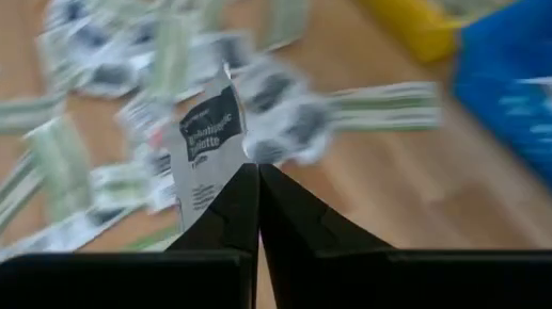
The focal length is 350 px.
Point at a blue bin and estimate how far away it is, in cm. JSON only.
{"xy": [513, 42], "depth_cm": 24.1}
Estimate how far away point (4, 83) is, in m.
0.321
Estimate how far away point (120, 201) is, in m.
0.243
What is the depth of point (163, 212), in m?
0.237
